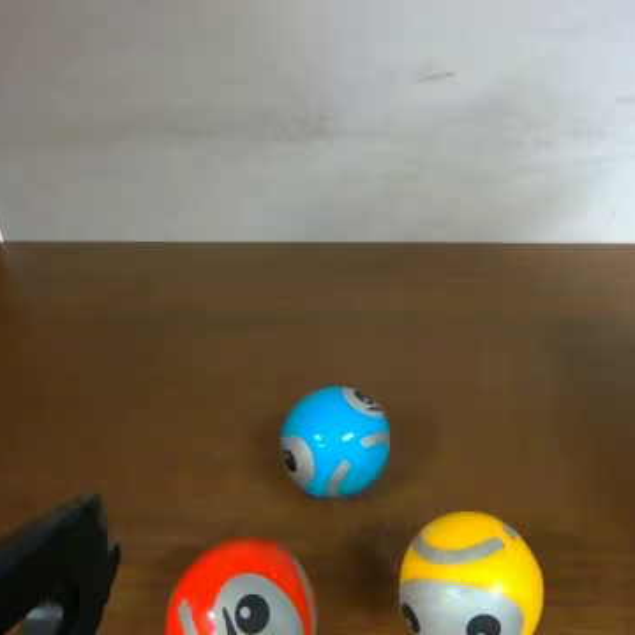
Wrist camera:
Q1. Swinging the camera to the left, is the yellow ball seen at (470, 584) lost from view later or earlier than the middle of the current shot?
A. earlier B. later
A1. A. earlier

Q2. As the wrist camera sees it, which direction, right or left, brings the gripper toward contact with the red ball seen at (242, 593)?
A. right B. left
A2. B. left

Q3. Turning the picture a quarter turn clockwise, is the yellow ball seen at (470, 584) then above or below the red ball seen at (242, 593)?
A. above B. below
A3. B. below

